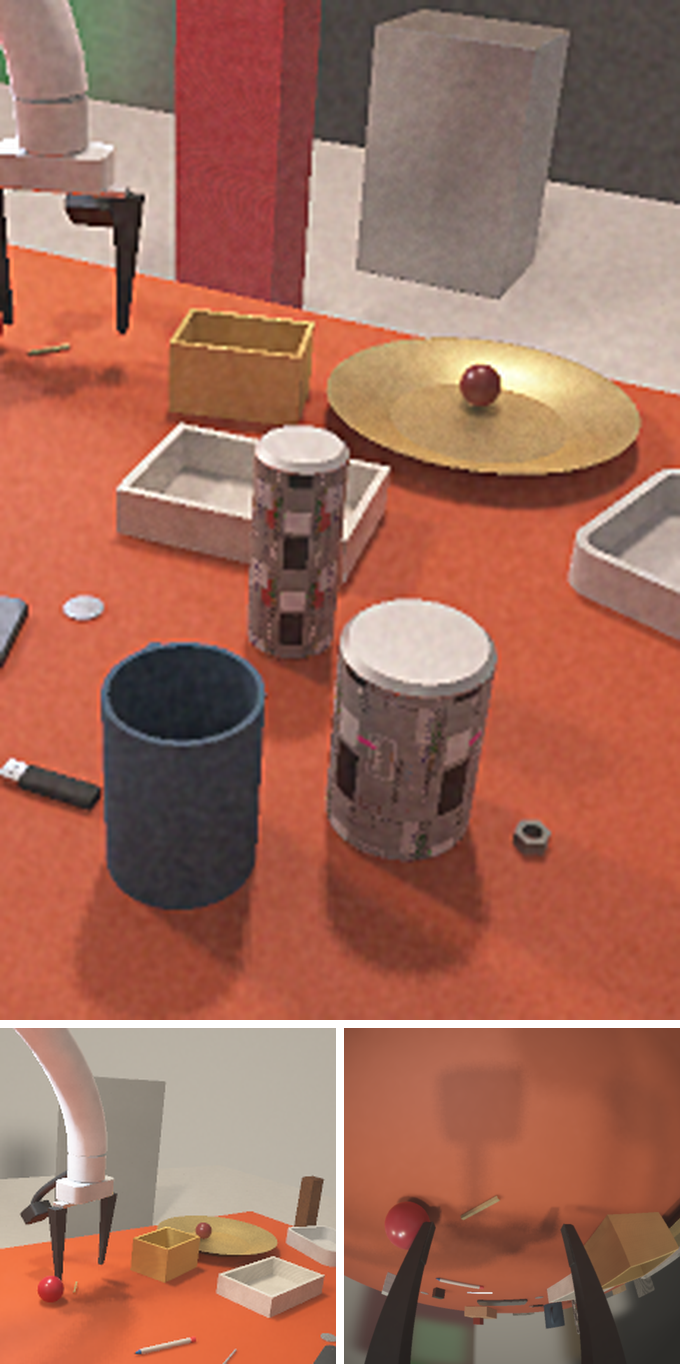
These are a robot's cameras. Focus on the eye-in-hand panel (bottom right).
Laterally, the pen seen at [460, 1284] lies away from the gripper tips by 7 centimetres to the left.
In the gripper's forward direction, the gap from the tips to the driver bit seen at [480, 1207] measures 2 centimetres.
For alignment with the driver bit seen at [480, 1207], the direction of travel is left.
